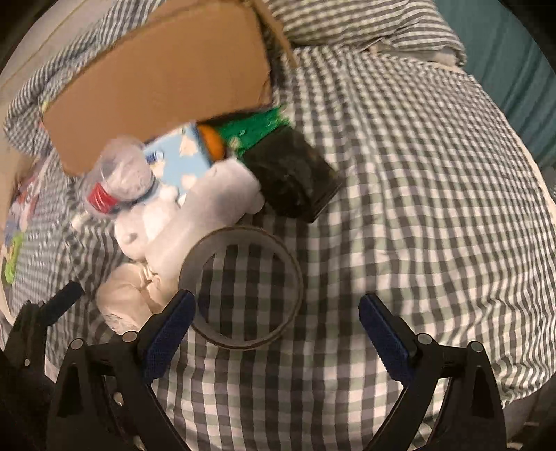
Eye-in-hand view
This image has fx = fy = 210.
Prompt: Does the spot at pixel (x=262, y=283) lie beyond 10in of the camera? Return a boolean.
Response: false

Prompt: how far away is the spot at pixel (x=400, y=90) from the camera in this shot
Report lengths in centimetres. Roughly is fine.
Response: 23cm

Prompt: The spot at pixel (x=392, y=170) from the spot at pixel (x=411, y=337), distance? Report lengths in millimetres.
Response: 169mm

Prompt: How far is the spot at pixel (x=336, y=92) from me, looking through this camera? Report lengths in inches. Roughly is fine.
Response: 9in

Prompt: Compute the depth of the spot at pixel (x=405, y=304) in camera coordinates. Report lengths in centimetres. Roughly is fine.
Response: 13cm

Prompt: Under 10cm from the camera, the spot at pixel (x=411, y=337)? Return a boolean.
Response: true

